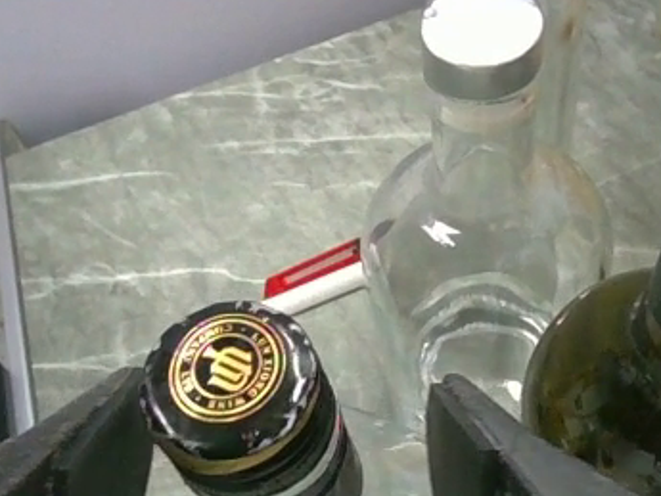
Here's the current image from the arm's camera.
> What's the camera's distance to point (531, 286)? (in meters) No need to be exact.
0.29
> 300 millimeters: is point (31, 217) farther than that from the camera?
Yes
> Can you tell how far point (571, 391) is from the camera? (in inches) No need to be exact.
8
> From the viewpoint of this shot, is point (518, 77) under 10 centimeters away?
No
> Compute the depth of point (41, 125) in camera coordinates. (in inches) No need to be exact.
23
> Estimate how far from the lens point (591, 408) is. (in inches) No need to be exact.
8
